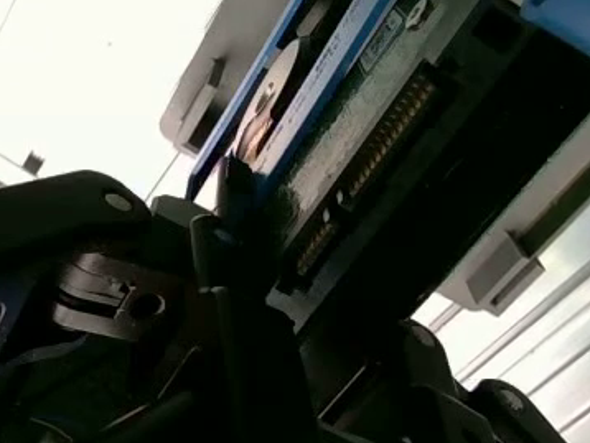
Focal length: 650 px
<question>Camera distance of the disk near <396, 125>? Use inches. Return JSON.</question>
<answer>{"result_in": 4.7}</answer>
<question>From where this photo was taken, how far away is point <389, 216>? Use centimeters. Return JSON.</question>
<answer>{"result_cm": 12.1}</answer>
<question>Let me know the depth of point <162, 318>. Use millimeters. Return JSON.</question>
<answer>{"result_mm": 111}</answer>
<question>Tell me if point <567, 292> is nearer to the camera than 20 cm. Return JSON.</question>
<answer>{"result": false}</answer>
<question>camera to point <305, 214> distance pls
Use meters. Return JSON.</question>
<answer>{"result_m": 0.133}</answer>
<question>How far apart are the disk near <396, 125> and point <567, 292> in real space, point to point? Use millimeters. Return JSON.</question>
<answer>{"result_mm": 301}</answer>
